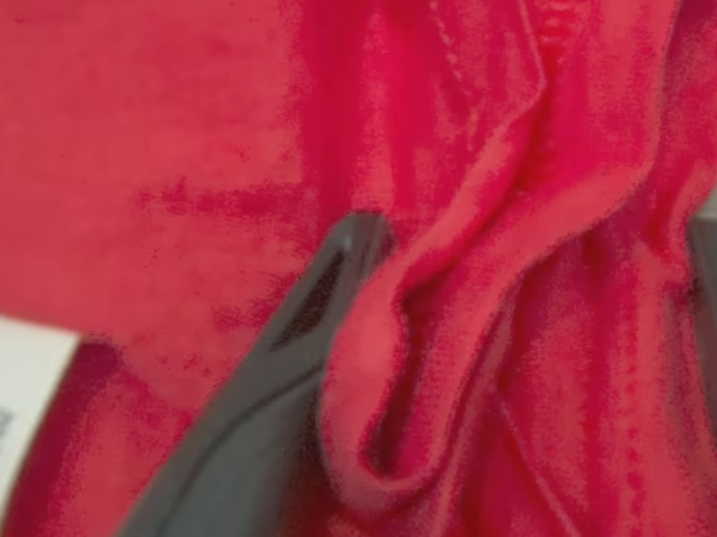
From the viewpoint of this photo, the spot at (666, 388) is 82mm away.
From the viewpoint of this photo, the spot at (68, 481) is 100mm away.
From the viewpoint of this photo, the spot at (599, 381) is 85mm away.
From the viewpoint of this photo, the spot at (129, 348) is 100mm away.
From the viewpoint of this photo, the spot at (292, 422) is 80mm away.
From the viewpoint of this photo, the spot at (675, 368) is 84mm away.
